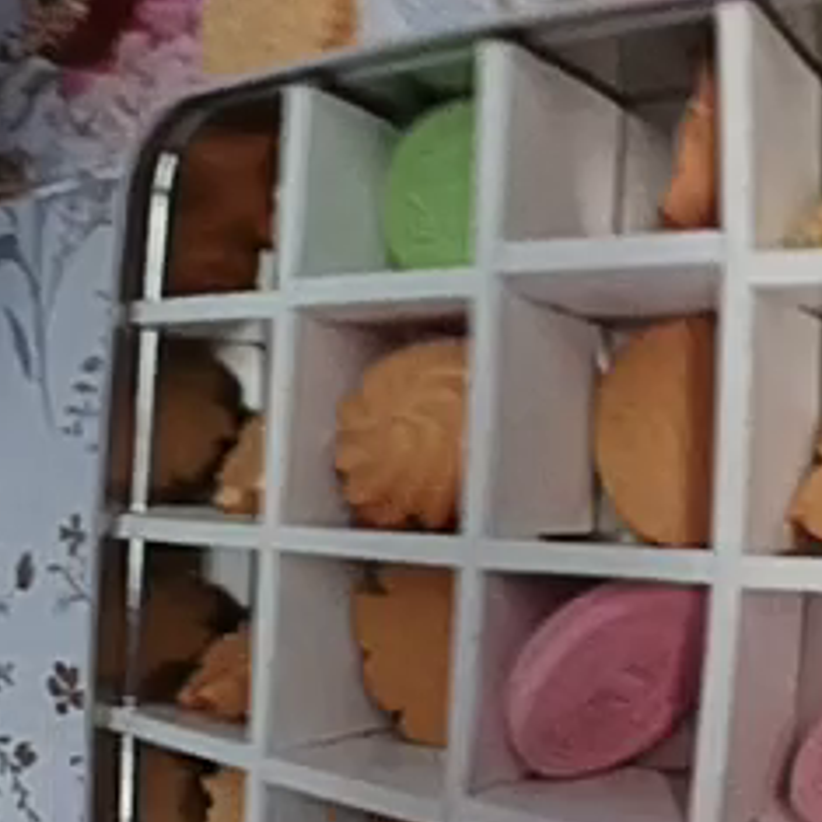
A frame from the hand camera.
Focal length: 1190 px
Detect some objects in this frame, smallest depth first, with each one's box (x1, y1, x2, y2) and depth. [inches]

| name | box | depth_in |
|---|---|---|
| brown cookie | [661, 59, 721, 231] | 7.4 |
| pink macaron | [504, 584, 707, 777] | 7.5 |
| brown cookie | [591, 318, 717, 546] | 8.2 |
| brown cookie | [332, 339, 469, 532] | 8.6 |
| brown cookie | [353, 563, 455, 749] | 9.0 |
| brown cookie | [213, 416, 266, 518] | 9.9 |
| brown cookie | [178, 626, 252, 724] | 10.0 |

